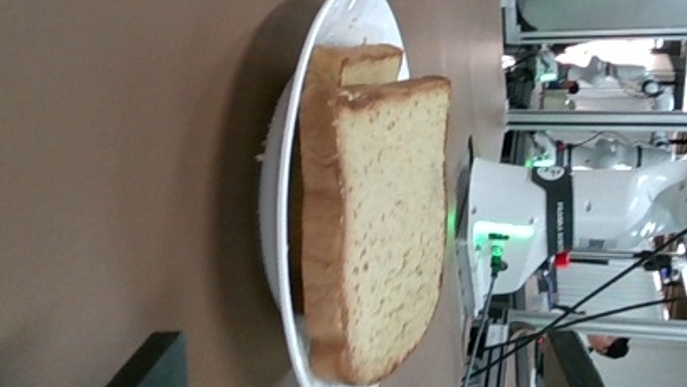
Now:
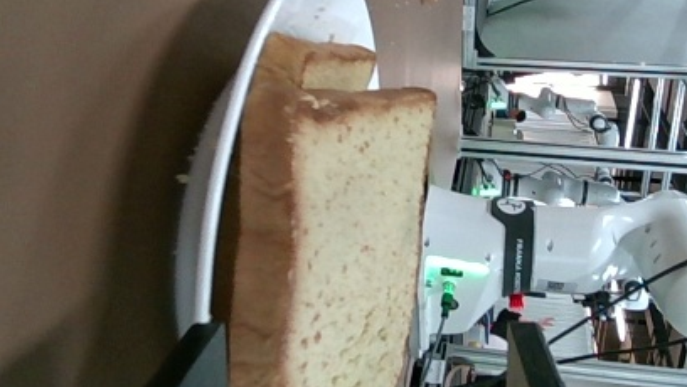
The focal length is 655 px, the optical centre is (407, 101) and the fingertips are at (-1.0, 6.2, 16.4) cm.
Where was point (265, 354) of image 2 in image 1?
[327, 277]
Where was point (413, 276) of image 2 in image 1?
[442, 227]
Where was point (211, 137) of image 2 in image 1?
[278, 126]
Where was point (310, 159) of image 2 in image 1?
[349, 136]
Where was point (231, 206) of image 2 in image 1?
[296, 174]
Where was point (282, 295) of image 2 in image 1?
[336, 235]
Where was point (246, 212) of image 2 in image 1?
[307, 178]
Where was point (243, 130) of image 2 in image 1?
[300, 119]
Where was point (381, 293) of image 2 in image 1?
[415, 238]
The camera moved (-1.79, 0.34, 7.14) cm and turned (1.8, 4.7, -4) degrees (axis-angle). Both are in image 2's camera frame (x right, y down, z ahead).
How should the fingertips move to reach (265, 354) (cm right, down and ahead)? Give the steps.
In image 1: (327, 277)
Lens distortion: small
Without the rotation = (327, 277) rotated by (-1.8, -4.7, 4) degrees = (258, 294)
Disparity in y = 294 - 354 = -60 px
Pixels from centre = 294 - 101 = 193 px
Depth = (focal length * move down - pixels from centre * move ahead) / disparity = (655 * 0.34 - 193 * 7.14) / (-60) = (222.7 - 1378.02) / (-60) = -1155.32 / (-60) = 19.3 cm
Right of the camera = (x - centre x) * depth / focal length = (265 - 407) * 19.3 / 655 = -4.2 cm
Down from the camera = (y - centre y) * depth / focal length = (354 - 101) * 19.3 / 655 = 7.5 cm
Offset = (right, down, depth) - fingertips = (-4.2, 7.5, 19.3) - (-1.0, 6.2, 16.4) = (-3.2, 1.3, 2.9) cm
Would closing now pinch that exact spot? no
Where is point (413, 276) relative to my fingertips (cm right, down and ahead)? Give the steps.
In image 1: (442, 227)
Lens distortion: small
Without the rotation = (442, 227) rotated by (-1.8, -4.7, 4) degrees = (379, 249)
Disparity in x = 379 - 413 = -34 px
Pixels from centre = 379 - 407 = -28 px
Depth = (focal length * move right - pixels from centre * move ahead) / disparity = (655 * (-1.79) - (-28) * 7.14) / (-34) = (-1172.45 - (-199.92)) / (-34) = -972.53 / (-34) = 28.6 cm
Right of the camera = (x - centre x) * depth / focal length = (413 - 407) * 28.6 / 655 = 0.3 cm
Down from the camera = (y - centre y) * depth / focal length = (276 - 101) * 28.6 / 655 = 7.6 cm
Offset = (right, down, depth) - fingertips = (0.3, 7.6, 28.6) - (-1.0, 6.2, 16.4) = (1.3, 1.4, 12.2) cm
Would closing now pinch that exact spot? no
